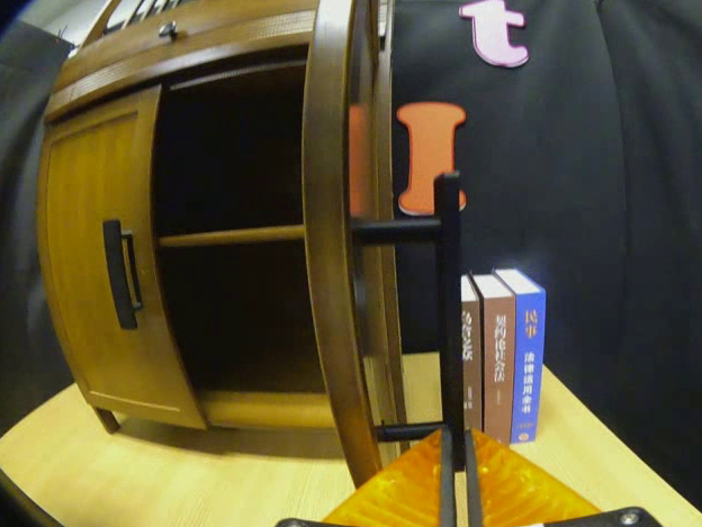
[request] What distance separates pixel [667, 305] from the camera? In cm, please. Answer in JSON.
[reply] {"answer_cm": 57.9}
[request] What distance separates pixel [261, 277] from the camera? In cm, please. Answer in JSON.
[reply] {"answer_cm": 67.6}
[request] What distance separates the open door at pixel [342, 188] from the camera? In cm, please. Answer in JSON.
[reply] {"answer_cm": 12.0}
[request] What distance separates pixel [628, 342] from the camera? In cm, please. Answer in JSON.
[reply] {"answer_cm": 69.3}
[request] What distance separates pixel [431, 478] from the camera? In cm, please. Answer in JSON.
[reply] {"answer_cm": 9.3}
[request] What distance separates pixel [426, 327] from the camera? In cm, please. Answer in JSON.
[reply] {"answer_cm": 73.3}
